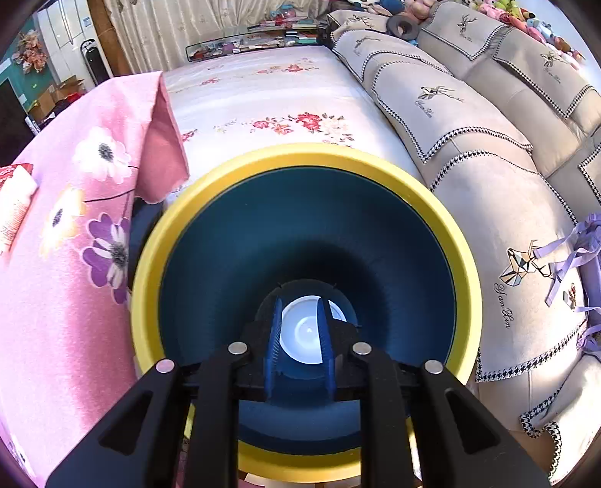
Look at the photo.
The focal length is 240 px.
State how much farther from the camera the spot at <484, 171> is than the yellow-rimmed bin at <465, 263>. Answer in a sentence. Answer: Seen from the camera, the spot at <484, 171> lies further off than the yellow-rimmed bin at <465, 263> by about 345 millimetres.
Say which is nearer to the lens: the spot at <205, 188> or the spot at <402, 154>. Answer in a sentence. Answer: Looking at the spot at <205, 188> and the spot at <402, 154>, the camera sits closer to the spot at <205, 188>.
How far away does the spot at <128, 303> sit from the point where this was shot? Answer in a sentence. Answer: In this image, the depth of the spot at <128, 303> is roughly 142 millimetres.
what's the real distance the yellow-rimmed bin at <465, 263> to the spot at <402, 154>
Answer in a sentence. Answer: The 3D distance between the yellow-rimmed bin at <465, 263> and the spot at <402, 154> comes to 873 millimetres.
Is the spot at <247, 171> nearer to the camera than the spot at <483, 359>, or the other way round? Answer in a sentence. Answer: Between the spot at <247, 171> and the spot at <483, 359>, the nearer to the camera turns out to be the spot at <247, 171>.
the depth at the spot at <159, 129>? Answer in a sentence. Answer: The distance between the lens and the spot at <159, 129> is 311 millimetres.
